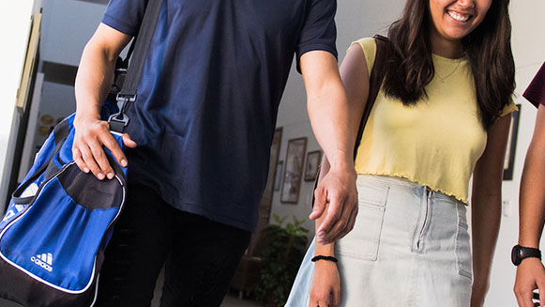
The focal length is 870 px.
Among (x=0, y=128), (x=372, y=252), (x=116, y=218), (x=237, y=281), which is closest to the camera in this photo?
(x=116, y=218)

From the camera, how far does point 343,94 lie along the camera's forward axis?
1.70m

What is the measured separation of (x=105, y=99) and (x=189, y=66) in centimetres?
18

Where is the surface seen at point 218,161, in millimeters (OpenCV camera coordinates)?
(-104, 16, 1684)

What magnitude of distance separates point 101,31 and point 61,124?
0.67 ft

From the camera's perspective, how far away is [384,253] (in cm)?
183

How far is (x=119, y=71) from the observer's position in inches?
68.0

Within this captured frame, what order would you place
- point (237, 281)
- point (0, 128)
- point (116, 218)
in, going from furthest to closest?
point (237, 281) → point (0, 128) → point (116, 218)

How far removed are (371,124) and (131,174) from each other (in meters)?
0.57

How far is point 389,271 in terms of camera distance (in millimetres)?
1817

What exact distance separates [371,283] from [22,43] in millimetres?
3229

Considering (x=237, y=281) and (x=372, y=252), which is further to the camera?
(x=237, y=281)

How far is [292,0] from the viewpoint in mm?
1769

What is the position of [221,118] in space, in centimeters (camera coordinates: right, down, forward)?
(-10, -7, 170)

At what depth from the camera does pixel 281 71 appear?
1783mm

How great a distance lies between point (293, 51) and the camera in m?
1.82

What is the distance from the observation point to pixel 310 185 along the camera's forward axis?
10.2 metres

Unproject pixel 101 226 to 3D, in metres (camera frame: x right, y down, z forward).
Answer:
(-0.29, 0.12, 1.51)

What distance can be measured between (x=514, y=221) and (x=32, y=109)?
24.3ft

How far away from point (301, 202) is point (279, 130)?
1.63 metres

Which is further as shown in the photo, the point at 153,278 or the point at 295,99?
the point at 295,99

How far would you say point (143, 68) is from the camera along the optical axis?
5.51 ft

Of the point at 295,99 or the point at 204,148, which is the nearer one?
the point at 204,148
